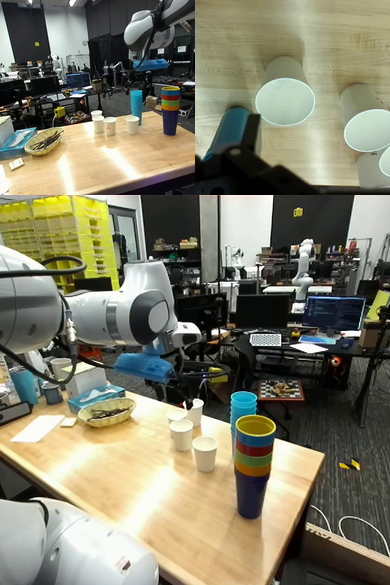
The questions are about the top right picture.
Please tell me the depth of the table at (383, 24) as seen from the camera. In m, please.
About 0.396 metres from the camera.

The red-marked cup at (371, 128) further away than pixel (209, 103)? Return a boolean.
False

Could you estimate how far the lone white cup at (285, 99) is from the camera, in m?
0.374 metres.

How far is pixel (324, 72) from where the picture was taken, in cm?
43.5 centimetres, roughly.

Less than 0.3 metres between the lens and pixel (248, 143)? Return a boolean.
True

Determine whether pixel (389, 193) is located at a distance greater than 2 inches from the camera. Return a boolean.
True

